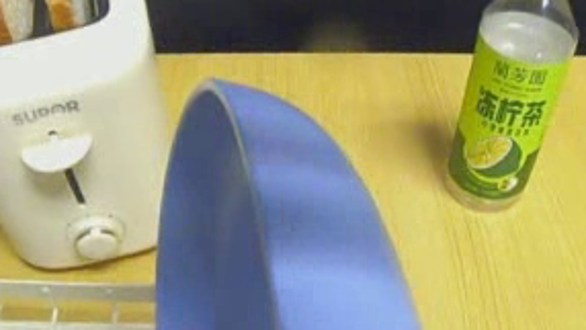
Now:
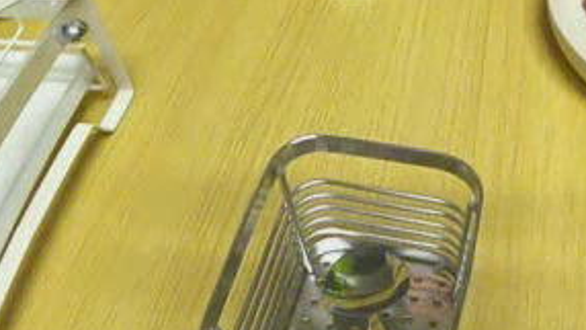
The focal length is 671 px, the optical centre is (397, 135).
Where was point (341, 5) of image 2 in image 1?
[490, 223]
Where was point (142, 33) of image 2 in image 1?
hidden
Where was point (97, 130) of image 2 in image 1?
out of view
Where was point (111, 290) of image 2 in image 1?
out of view
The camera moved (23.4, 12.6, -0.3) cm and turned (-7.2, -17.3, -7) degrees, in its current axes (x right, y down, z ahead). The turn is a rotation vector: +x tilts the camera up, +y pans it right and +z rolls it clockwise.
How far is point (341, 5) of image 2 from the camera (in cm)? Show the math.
Match in image 1: (490, 223)
Lens distortion: too large to triangulate
Depth by eye ≈ 42.9 cm
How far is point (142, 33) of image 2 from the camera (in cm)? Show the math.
Match in image 1: hidden, so can't triangulate
Depth by eye ≈ 42.2 cm
